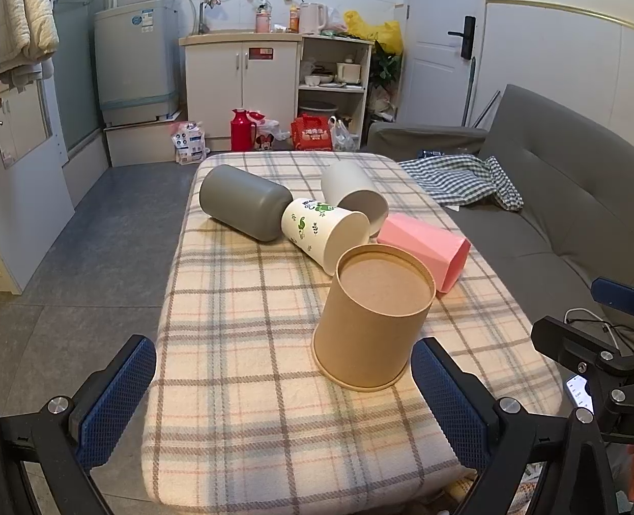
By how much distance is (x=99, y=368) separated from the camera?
681 millimetres

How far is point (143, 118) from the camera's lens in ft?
5.200

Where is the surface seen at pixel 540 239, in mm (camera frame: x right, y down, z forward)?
(756, -54, 856)

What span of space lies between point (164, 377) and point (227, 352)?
58 millimetres

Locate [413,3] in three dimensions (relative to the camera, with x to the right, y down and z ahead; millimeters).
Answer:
(753, -1773, 1594)

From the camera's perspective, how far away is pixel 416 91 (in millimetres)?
1863

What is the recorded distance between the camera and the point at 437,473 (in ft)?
0.591

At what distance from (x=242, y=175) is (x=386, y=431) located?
1.020 ft

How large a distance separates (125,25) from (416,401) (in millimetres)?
2066

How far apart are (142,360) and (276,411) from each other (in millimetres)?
152

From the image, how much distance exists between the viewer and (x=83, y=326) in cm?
77.2

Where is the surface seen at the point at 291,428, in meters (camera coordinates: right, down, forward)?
(-0.016, 0.125, 0.204)

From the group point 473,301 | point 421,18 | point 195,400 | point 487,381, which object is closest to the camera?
point 195,400

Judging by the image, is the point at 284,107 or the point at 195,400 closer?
the point at 195,400

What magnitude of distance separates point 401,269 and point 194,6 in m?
2.352

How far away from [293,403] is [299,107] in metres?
2.034

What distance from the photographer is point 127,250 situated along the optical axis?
1.082 m

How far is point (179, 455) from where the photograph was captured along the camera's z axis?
0.172 metres

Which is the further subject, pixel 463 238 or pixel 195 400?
pixel 463 238

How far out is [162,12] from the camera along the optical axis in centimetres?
120.1

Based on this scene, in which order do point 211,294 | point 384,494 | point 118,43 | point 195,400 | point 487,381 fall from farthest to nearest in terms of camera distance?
point 118,43
point 211,294
point 487,381
point 195,400
point 384,494

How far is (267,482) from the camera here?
0.169 m

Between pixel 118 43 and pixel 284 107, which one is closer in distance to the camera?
pixel 118 43
